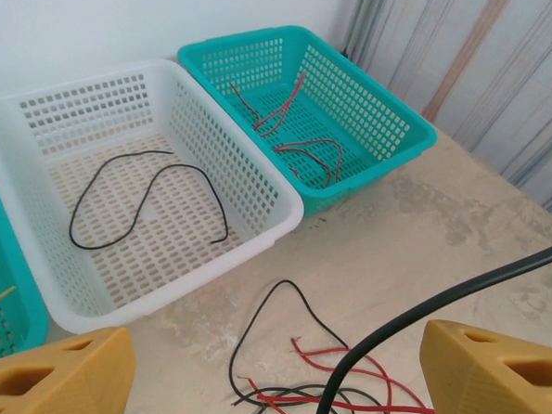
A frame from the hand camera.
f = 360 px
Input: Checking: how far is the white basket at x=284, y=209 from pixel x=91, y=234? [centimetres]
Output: 24.4
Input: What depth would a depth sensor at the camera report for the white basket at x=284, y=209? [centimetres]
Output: 41.4
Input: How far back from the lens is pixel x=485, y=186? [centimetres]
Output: 64.0
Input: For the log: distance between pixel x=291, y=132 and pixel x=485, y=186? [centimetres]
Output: 35.6
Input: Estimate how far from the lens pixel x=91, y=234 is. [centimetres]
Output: 44.6
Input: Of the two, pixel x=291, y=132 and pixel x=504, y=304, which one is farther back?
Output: pixel x=291, y=132
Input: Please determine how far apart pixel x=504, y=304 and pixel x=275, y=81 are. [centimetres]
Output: 53.4
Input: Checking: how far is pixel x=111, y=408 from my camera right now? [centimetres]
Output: 8.3
